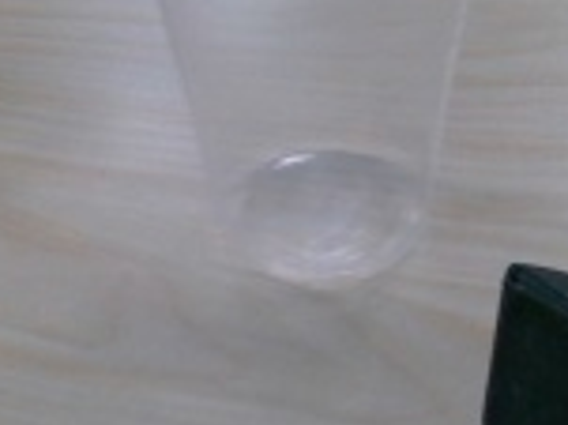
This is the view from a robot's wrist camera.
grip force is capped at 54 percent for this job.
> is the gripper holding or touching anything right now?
nothing that i can see
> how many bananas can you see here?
there are no bananas in view.
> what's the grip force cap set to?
54 percent
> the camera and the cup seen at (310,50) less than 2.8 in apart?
Nope.
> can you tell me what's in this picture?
a blurry close view of a clear cup on a pale wood-grain surface, with a dark black shape poking in at the lower right corner.
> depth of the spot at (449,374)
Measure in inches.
6.6
